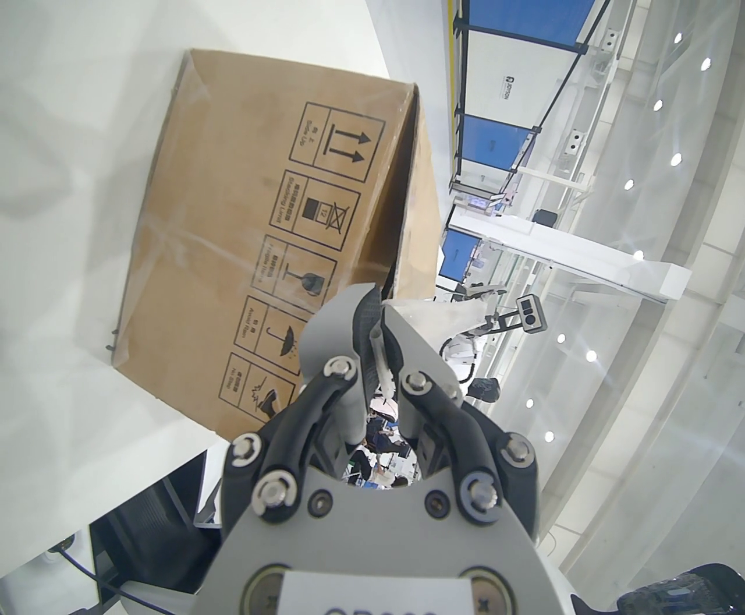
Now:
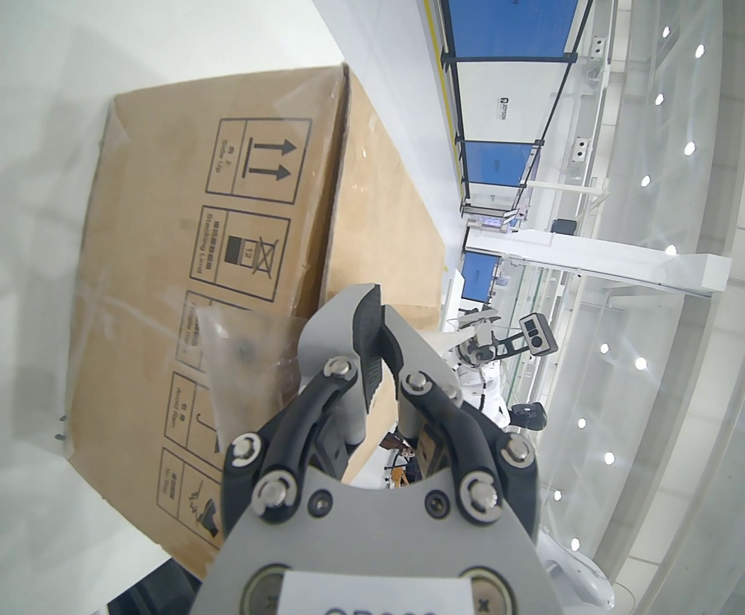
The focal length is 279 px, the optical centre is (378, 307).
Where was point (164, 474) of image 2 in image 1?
[230, 373]
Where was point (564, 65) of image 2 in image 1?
[574, 55]
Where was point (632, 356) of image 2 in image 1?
[584, 348]
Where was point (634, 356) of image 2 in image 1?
[585, 348]
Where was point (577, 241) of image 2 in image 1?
[554, 234]
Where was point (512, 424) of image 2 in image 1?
[468, 394]
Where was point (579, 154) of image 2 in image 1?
[573, 146]
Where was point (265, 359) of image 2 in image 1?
[328, 292]
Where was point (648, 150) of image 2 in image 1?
[637, 155]
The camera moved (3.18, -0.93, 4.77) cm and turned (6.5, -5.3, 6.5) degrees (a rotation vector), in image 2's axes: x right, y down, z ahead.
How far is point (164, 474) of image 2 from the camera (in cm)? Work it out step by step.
Same point in image 1: (230, 373)
Lens distortion: too large to triangulate
Estimated depth: about 12.8 cm
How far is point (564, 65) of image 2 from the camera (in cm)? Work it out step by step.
Same point in image 1: (574, 55)
Lens distortion: too large to triangulate
Estimated depth: about 215.6 cm
